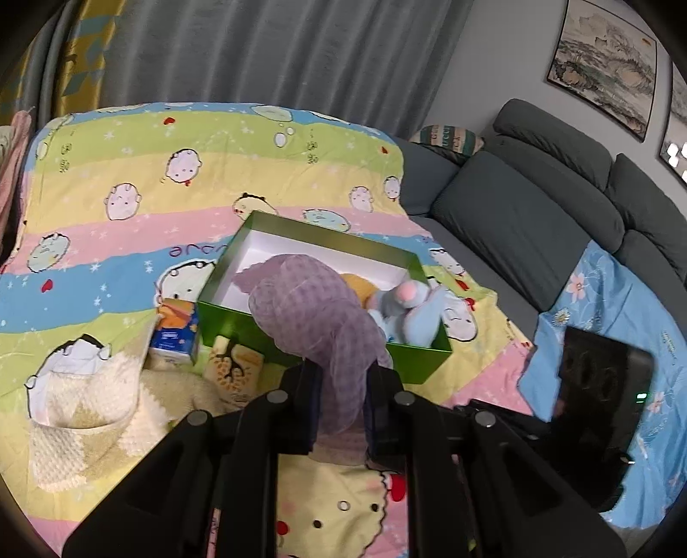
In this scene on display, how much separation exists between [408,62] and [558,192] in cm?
95.1

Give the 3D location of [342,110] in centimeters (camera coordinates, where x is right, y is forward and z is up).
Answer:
(-0.9, 102.5, 78.2)

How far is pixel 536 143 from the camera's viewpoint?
74.8cm

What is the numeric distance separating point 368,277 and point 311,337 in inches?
13.98

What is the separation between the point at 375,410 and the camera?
7.4cm

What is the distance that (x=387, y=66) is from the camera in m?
0.943

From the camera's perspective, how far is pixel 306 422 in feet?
0.228

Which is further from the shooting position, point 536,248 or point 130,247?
point 536,248

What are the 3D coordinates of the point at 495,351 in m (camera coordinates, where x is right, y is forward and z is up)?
(0.273, 0.410, -0.127)

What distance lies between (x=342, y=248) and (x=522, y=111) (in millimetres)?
1114

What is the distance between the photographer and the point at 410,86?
42.61 inches

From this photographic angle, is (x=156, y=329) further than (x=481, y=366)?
No

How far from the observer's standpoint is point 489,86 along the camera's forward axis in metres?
0.948

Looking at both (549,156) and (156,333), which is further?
(549,156)

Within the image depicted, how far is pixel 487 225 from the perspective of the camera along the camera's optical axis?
0.773 m

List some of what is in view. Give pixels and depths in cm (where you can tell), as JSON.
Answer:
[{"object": "green box", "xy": [241, 333], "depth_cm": 24.1}, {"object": "cartoon blanket", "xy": [129, 180], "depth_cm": 34.6}, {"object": "grey sofa", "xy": [515, 202], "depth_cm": 74.0}, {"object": "small blue carton", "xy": [176, 331], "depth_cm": 22.9}, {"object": "blue plush", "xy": [408, 313], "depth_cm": 27.8}, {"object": "cream knitted cloth", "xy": [86, 412]}]

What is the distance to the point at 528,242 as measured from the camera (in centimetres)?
69.1

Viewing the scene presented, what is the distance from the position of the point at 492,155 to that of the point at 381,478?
107.9 centimetres
